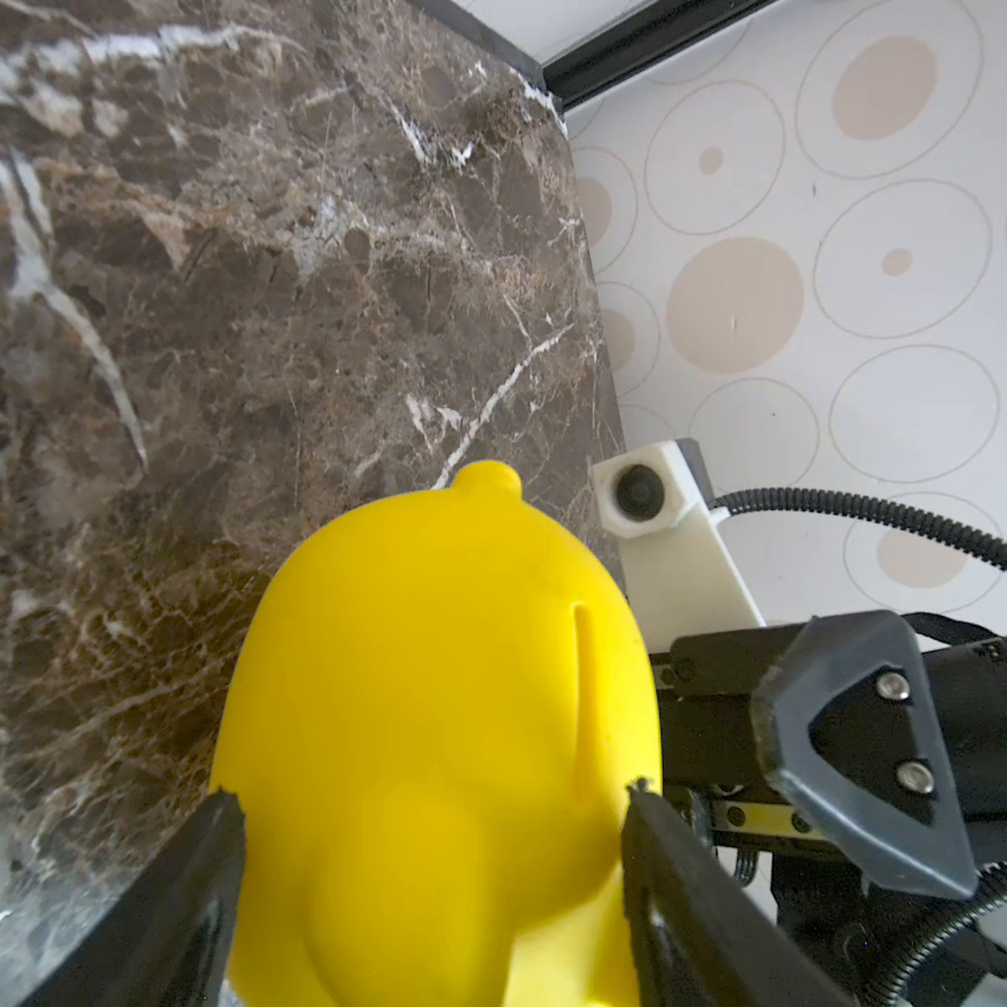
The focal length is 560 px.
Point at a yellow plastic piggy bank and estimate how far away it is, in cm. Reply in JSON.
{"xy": [439, 736], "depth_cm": 8.5}
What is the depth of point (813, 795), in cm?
12.1
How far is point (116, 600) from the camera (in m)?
0.141
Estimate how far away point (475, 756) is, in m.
0.084
